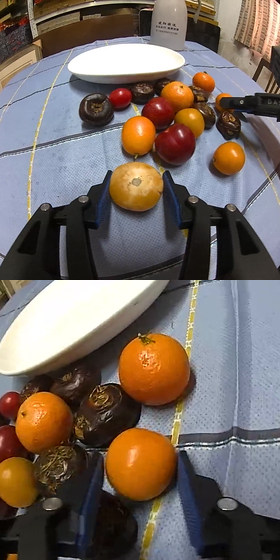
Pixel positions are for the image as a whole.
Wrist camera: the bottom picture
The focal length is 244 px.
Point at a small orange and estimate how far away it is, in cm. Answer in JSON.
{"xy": [140, 463], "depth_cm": 10.4}
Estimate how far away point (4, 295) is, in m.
1.362
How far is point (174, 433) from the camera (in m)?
0.142
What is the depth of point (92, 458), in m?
0.114
